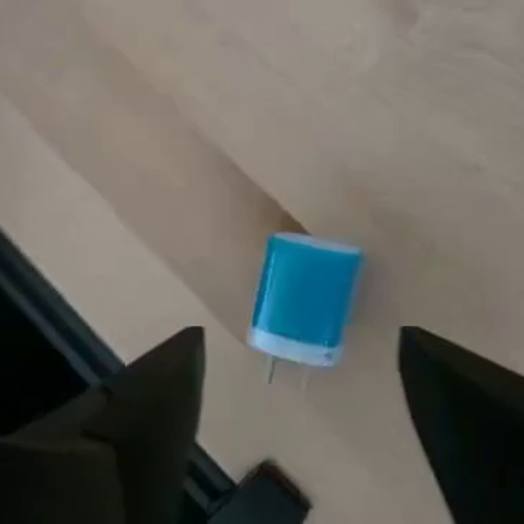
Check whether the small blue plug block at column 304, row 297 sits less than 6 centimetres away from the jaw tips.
Yes

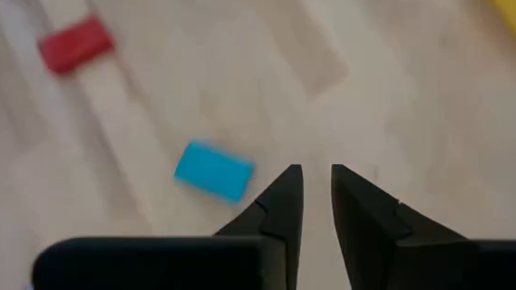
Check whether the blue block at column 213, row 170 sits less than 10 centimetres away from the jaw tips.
No

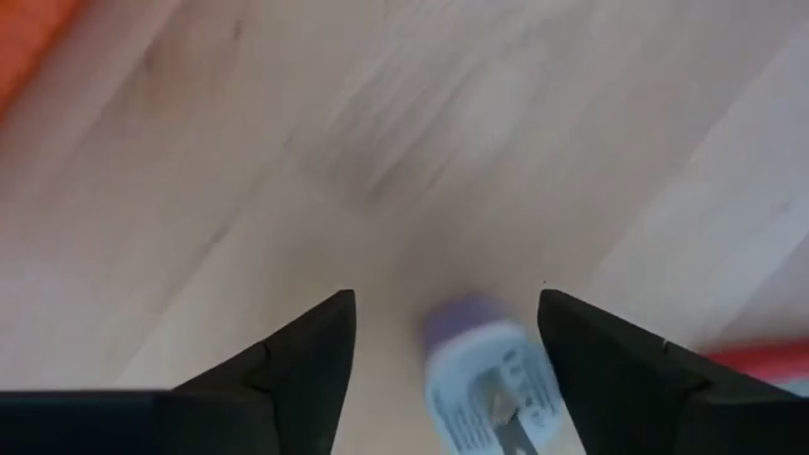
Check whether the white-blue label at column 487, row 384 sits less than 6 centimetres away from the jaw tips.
Yes

